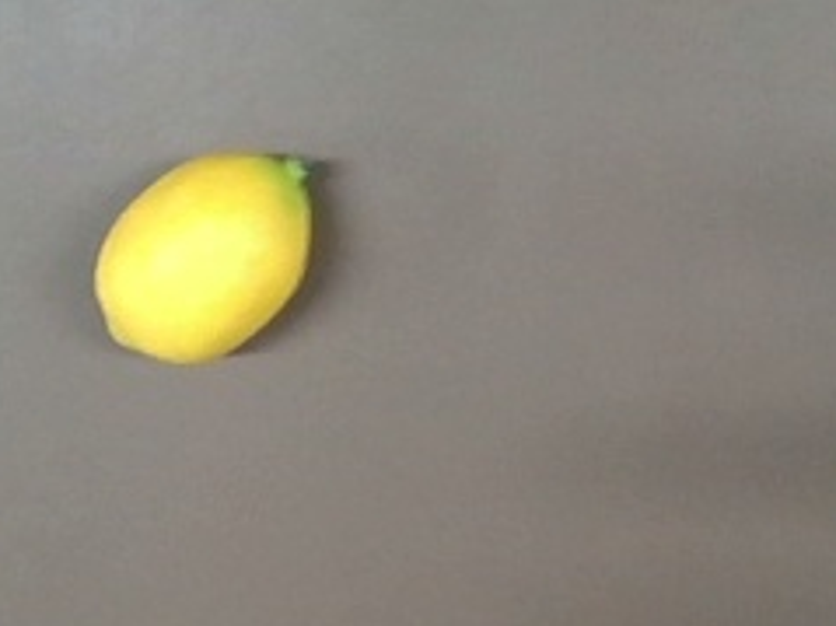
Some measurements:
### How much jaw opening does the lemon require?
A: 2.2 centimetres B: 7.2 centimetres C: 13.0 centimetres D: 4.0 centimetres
B

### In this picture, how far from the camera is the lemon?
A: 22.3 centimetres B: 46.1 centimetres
B

